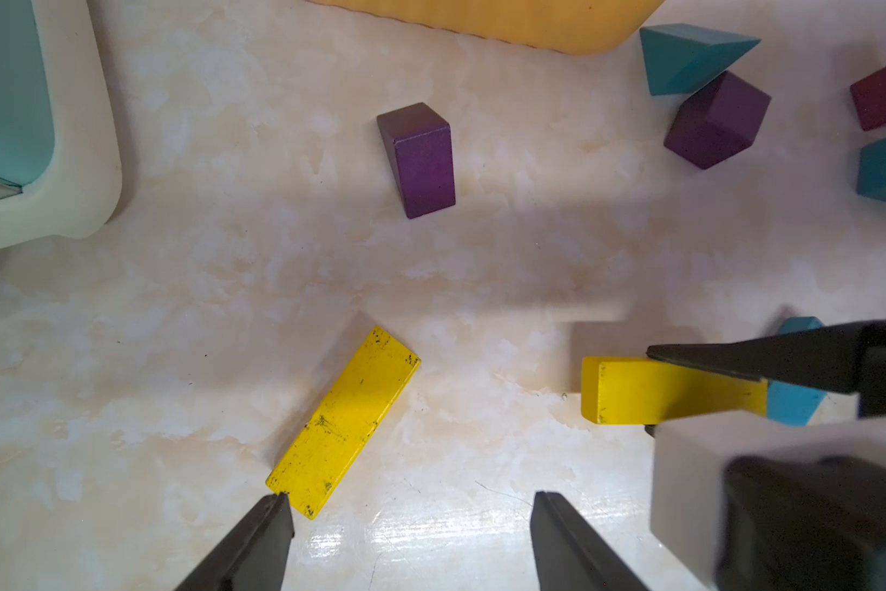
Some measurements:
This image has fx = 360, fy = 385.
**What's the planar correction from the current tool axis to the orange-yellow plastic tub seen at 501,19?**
Right 50 mm, then up 130 mm.

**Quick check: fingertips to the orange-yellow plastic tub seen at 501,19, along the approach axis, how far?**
174 mm.

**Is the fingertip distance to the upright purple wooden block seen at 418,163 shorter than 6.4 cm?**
No.

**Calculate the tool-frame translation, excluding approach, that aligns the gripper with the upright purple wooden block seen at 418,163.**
Right 5 mm, then up 68 mm.

